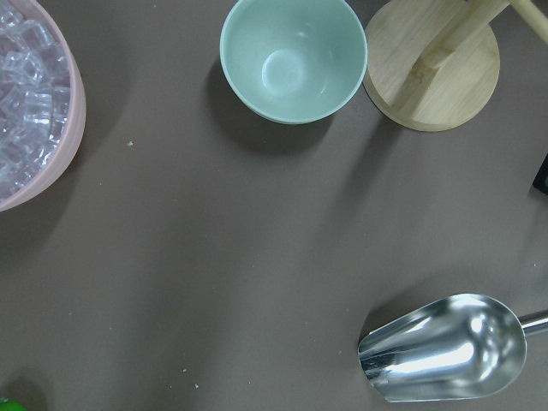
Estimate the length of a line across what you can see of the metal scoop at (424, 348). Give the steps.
Real size ≈ 15.3 cm
Edge pixels: (358, 353), (524, 342)
Apparent size = √((524 − 358)² + (353 − 342)²) = 166 px
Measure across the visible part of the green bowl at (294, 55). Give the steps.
Real size ≈ 13.1 cm
Edge pixels: (221, 62), (366, 62)
Apparent size = 366 − 221 = 145 px
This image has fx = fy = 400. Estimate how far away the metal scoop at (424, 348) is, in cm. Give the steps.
Distance = focal length × real size / apparent size = 400 × 15.3 / 166 = 36.9 cm
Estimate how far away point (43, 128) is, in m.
0.32
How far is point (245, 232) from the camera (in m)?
0.40
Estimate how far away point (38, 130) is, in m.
0.32
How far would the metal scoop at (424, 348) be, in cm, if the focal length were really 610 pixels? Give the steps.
Distance = focal length × real size / apparent size = 610 × 15.3 / 166 = 56.2 cm
